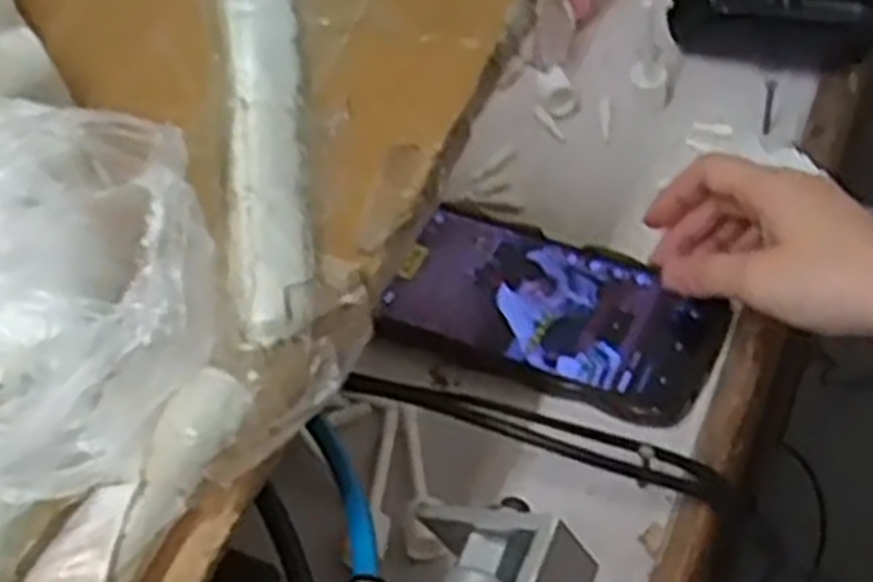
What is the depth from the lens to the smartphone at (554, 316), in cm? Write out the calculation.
Edge pixels: (401, 266), (713, 369)
Real span across the view ≈ 15.6 cm
Apparent span = √((713 − 401)² + (369 − 266)²) = 329 px
Focal length ≈ 1100 px
Depth = focal length × real span ÷ apparent span = 1100 × 15.6 ÷ 329 = 52.2 cm
